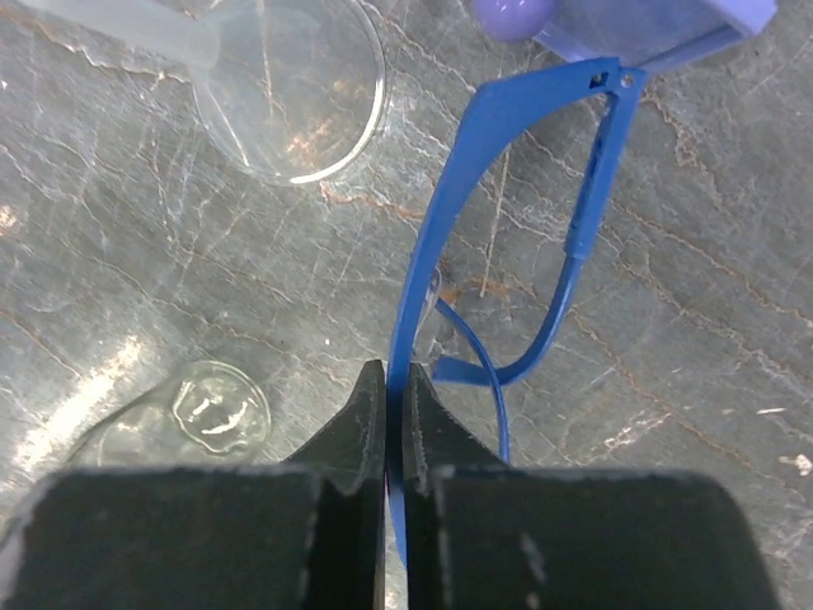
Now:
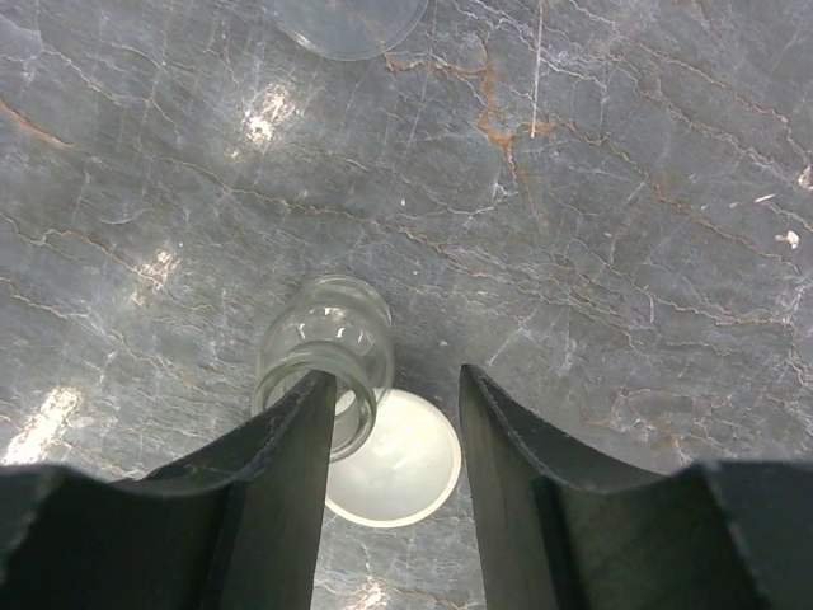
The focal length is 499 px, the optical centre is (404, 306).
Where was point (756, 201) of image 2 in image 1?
[759, 412]
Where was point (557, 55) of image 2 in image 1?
[521, 209]
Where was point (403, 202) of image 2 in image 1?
[327, 342]
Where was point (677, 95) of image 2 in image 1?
[669, 276]
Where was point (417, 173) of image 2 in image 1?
[345, 314]
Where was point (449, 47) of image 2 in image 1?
[393, 184]
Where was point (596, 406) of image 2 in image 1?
hidden
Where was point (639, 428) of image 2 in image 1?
out of view
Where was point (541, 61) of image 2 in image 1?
[502, 214]
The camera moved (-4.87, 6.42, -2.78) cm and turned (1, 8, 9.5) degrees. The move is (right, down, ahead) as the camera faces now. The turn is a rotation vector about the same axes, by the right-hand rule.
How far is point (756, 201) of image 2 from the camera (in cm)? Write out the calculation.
Match in image 1: (759, 412)
Lens distortion: small
Corrected for the turn = (759, 412) rotated by (-1, -8, -9.5) degrees = (676, 362)
Parallax in y = 362 − 201 = 161 px
Pixels from centre = 362 − 306 = 56 px
Depth = (focal length × move down − pixels from centre × move ahead) / parallax = (499 × 6.42 − 56 × (-2.78)) / 161 = (3203.58 − (-155.68)) / 161 = 3359.26 / 161 = 20.9 cm
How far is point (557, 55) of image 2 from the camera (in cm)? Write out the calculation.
Match in image 1: (521, 209)
Lens distortion: small
Corrected for the turn = (521, 209) rotated by (-1, -8, -9.5) degrees = (433, 208)
Parallax in y = 208 − 55 = 153 px
Pixels from centre = 208 − 306 = -98 px
Depth = (focal length × move down − pixels from centre × move ahead) / parallax = (499 × 6.42 − (-98) × (-2.78)) / 153 = (3203.58 − 272.44) / 153 = 2931.14 / 153 = 19.2 cm
